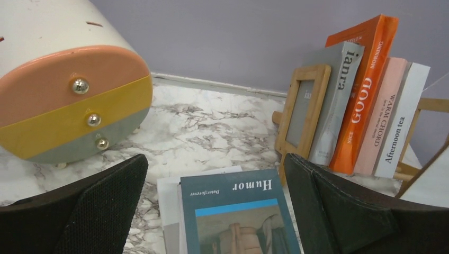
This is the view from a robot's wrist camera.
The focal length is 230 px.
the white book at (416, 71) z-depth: 16.1 inches.
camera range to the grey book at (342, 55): 15.4 inches.
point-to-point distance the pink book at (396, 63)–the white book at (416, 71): 1.9 inches.
